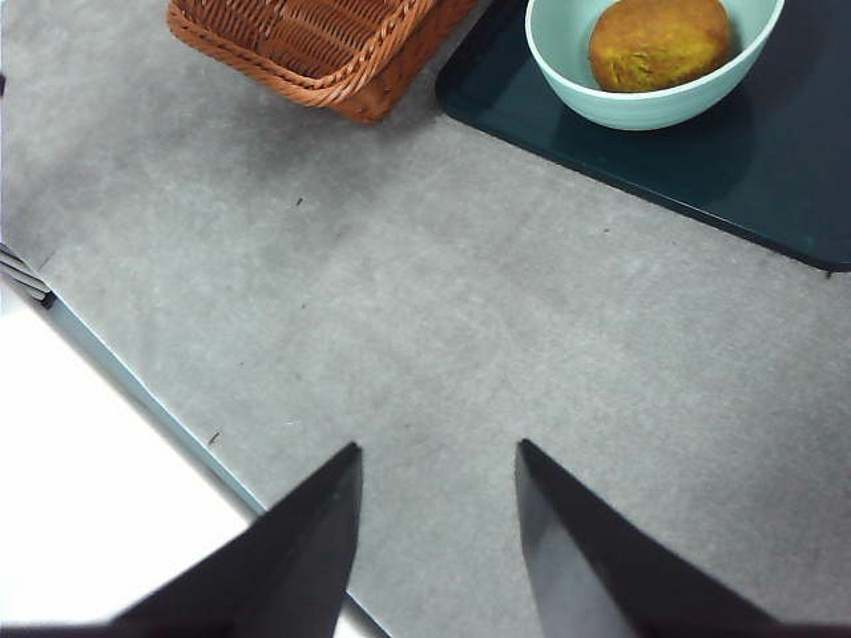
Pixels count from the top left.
Pointing the fingers straight at the kiwifruit located at [660, 43] calls for a shift of 111 mm to the right and 91 mm up.
The approach-axis offset between the TCP and the kiwifruit located at [660, 43] is 224 mm.
